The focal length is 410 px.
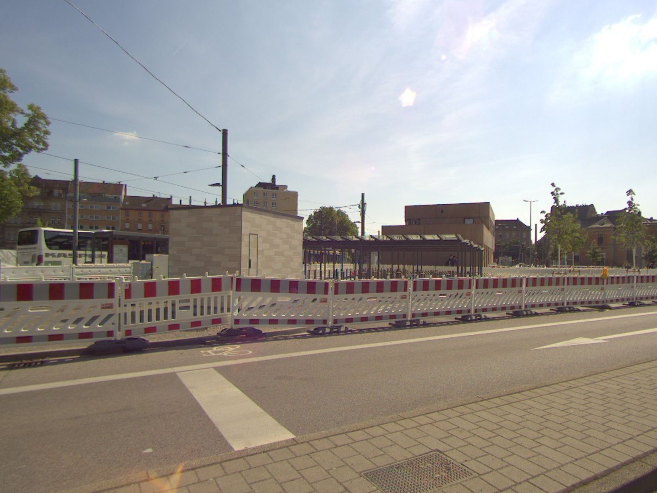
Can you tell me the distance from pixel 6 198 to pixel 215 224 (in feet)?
128

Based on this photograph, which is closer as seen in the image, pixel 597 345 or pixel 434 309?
pixel 597 345

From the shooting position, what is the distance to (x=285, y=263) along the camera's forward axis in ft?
45.4

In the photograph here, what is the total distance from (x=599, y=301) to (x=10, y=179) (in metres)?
55.5

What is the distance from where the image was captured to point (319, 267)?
29.1 metres

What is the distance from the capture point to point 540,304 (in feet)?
42.9

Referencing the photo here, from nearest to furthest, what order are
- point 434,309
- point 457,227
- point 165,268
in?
point 434,309 < point 165,268 < point 457,227

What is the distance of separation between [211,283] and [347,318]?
3.07 meters

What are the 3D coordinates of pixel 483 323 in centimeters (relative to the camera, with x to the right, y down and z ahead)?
(351, 168, 942)

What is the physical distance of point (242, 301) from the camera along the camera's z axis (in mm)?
11579

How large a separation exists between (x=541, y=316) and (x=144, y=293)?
9.52 m

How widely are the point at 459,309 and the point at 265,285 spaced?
17.8 ft

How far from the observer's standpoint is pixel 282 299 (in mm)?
13476

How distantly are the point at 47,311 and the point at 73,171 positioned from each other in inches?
661

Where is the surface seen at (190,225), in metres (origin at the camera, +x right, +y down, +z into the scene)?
(-4.08, -0.59, 12.04)

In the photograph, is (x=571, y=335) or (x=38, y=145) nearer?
(x=571, y=335)

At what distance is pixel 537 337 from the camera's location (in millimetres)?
7738

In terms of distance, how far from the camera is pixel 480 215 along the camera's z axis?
4459cm

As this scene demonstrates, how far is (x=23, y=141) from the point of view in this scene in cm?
4024

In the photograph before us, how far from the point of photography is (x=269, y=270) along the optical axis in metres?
12.9

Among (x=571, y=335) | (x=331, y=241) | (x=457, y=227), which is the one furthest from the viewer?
(x=457, y=227)

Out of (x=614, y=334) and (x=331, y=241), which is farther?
(x=331, y=241)

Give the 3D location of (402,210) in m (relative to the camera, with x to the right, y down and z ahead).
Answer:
(8.58, -3.98, 47.90)
